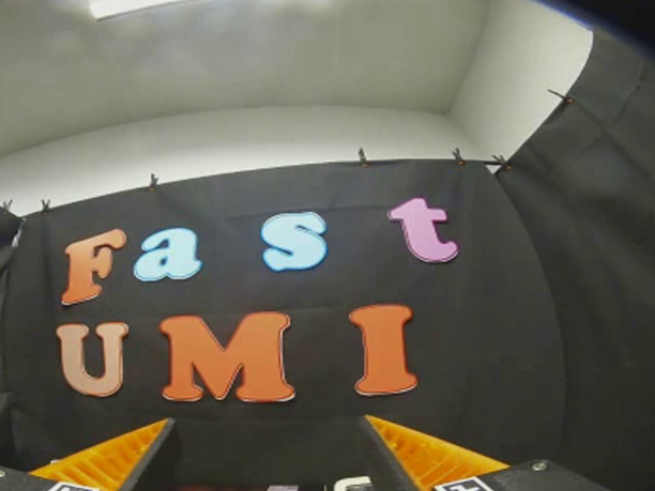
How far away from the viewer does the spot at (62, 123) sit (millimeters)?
The camera is 1985 millimeters from the spot at (62, 123).
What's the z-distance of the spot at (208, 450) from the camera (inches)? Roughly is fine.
Looks like 22 inches.
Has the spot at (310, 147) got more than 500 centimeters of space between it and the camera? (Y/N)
N
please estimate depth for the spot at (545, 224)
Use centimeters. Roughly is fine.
Around 97 centimeters.
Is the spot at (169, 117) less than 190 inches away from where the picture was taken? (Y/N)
Y
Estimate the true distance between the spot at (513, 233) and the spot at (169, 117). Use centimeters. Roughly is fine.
The distance is about 256 centimeters.
